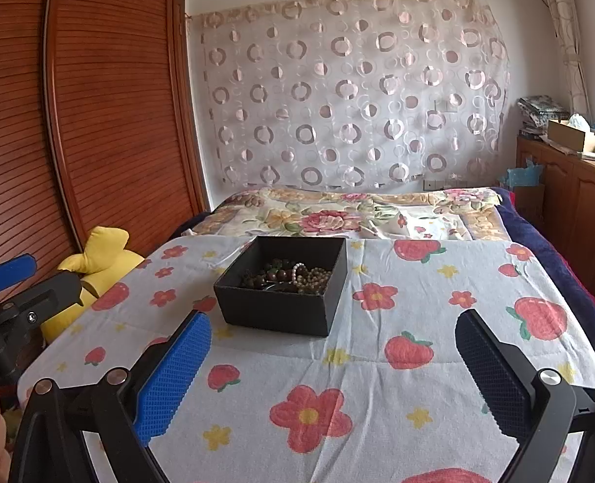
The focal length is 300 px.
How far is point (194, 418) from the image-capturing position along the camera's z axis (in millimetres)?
233

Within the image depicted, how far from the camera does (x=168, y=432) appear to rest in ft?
0.712

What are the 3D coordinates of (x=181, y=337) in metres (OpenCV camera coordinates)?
(-0.038, 0.031, 0.089)

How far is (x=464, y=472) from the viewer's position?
0.480 ft

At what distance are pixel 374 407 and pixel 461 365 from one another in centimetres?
9.4

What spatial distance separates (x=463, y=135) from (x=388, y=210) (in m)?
1.127

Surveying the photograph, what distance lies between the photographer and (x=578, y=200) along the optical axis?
1.048 meters

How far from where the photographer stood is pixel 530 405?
0.161ft

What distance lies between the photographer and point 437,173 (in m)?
1.999

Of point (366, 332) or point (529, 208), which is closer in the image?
point (366, 332)

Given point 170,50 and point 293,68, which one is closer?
point 170,50

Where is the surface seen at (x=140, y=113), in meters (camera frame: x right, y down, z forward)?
(-0.659, -0.508, 1.034)

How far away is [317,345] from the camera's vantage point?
0.303 m

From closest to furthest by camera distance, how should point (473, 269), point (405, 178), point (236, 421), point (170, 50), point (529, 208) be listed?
point (236, 421) → point (473, 269) → point (170, 50) → point (529, 208) → point (405, 178)

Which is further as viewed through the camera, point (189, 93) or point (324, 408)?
point (189, 93)

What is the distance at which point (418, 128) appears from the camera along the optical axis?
6.227 ft

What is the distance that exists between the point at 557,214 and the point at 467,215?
0.818 metres

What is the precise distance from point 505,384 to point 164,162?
4.557 ft

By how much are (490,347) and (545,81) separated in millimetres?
2529

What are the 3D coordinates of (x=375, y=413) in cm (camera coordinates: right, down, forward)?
(6.1, 14.6, 21.8)

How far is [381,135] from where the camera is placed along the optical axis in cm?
199.1

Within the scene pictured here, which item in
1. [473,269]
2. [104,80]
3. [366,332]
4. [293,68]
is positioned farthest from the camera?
[293,68]

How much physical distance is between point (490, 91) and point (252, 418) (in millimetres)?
2286
